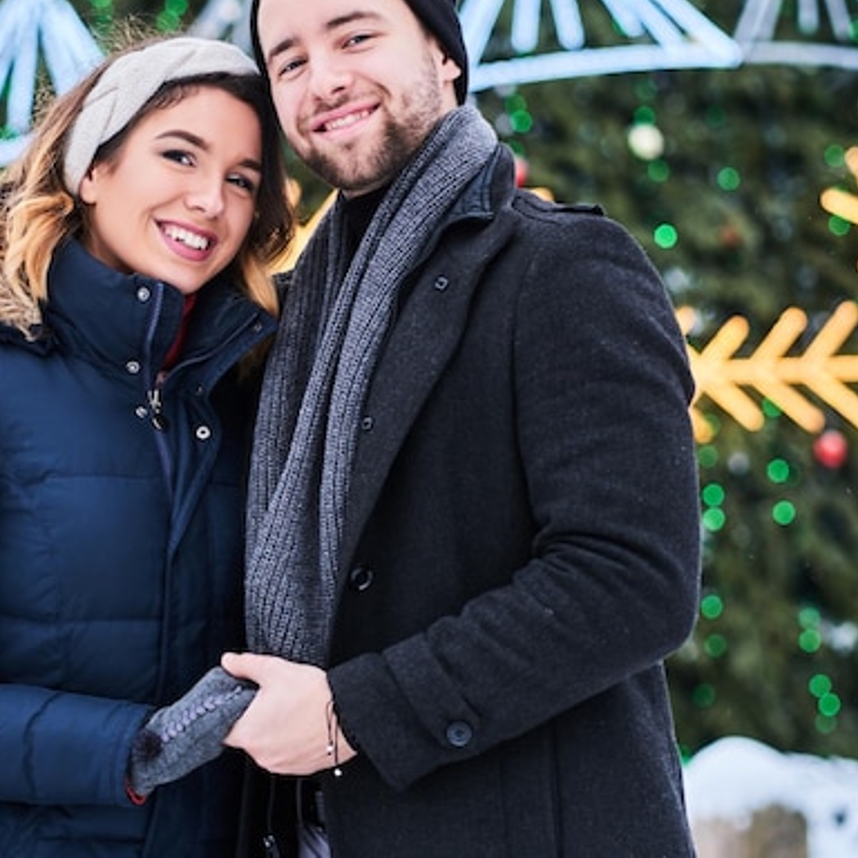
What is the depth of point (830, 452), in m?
4.328
